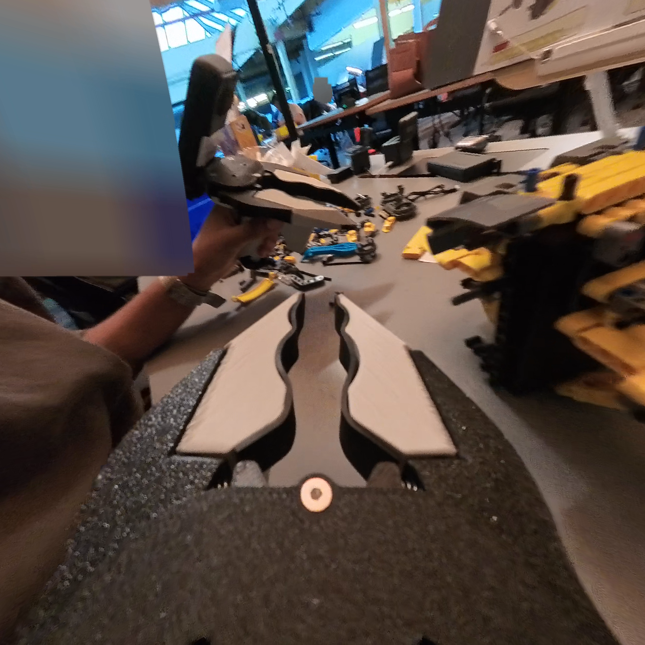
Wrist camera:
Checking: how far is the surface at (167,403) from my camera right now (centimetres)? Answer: Around 7.5 cm.
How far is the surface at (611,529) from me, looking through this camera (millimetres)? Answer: 118 mm or so.
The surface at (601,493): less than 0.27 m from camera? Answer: Yes
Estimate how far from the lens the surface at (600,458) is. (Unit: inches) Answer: 5.4 in from the camera.
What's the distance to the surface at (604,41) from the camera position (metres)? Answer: Its depth is about 0.225 m.
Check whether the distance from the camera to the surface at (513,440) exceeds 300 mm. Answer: No
